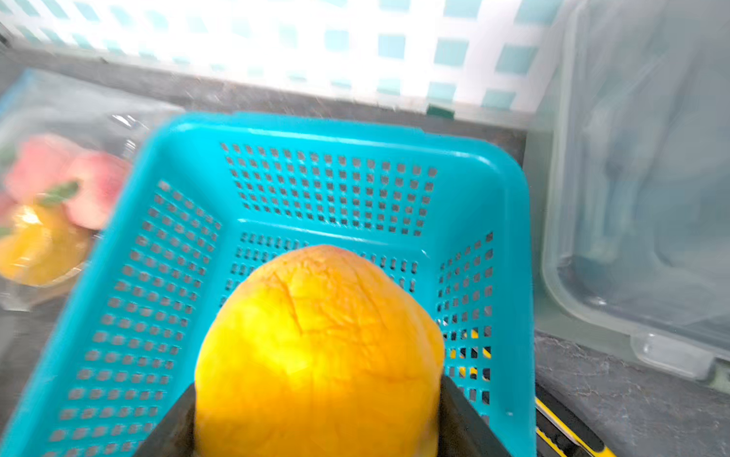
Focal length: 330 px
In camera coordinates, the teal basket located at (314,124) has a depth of 23.2cm.
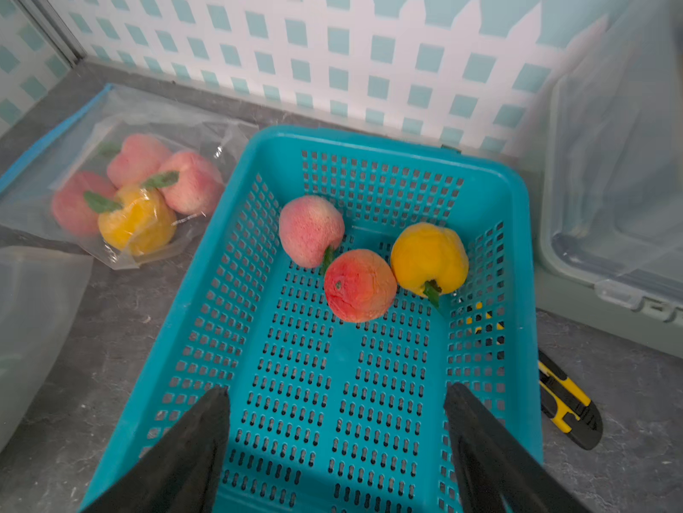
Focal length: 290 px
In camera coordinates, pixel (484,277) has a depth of 27.0cm.
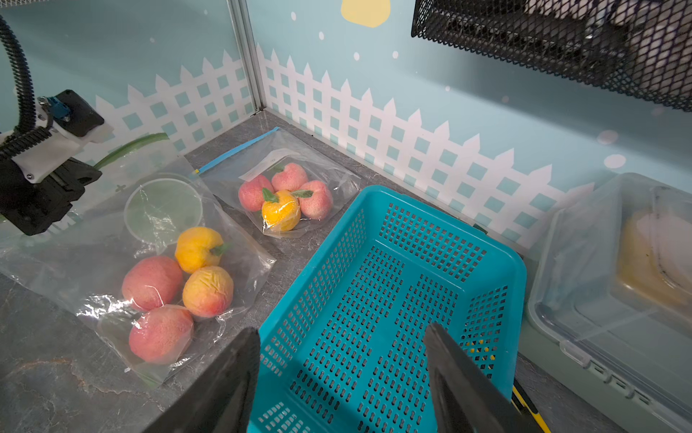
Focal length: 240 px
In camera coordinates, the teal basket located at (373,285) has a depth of 43.1cm.
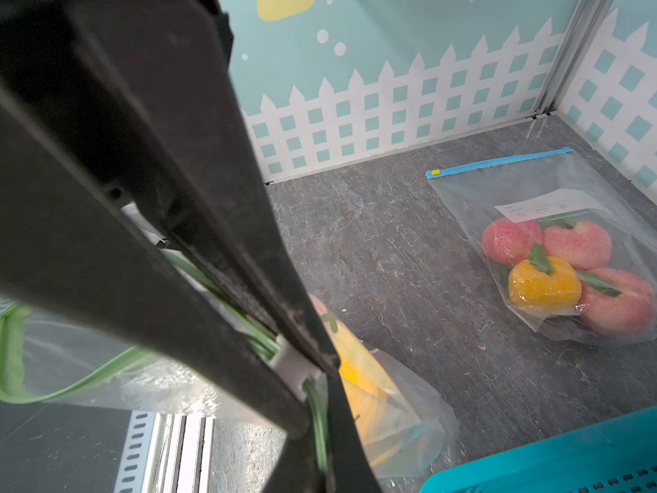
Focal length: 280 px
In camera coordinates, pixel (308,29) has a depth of 45.4cm.
